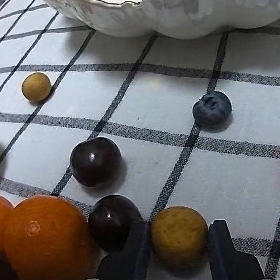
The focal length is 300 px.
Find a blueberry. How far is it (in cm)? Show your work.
Pixel: (212, 109)
Opposite edges: (197, 126), (228, 97)
Size in the image = √((228 − 197)² + (126 − 97)²) = 42 px
Actual size ≈ 2.3 cm
Distance = focal length × actual size ÷ size in the image = 300 × 2.3 ÷ 42 = 16.4 cm
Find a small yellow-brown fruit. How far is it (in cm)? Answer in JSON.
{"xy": [179, 240], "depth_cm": 11.5}
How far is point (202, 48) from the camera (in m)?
0.209
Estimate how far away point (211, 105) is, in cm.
16.3
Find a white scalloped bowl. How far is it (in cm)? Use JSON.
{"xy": [189, 9], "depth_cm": 15.0}
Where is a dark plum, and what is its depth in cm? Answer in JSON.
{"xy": [114, 221], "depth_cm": 12.6}
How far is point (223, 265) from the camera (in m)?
0.091
